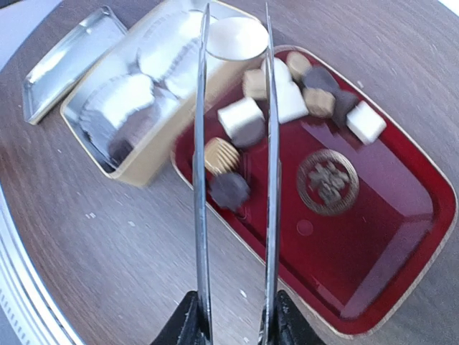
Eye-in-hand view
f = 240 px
Q1. So how far away from us is the round tan chocolate at (x=220, y=154) in this picture in m? Leave out the unit.
A1. 0.197

Q2. What distance separates the red tray from the camera in m? Leave out the unit.
A2. 0.179

Q3. Find the real distance, not the image one, between the round tan chocolate at (x=220, y=154) and the red tray at (x=356, y=262). Answer in m. Leave out the unit.
A3. 0.148

Q4. How much is the width of the round tan chocolate at (x=220, y=154) in m? Leave out the unit.
A4. 0.030

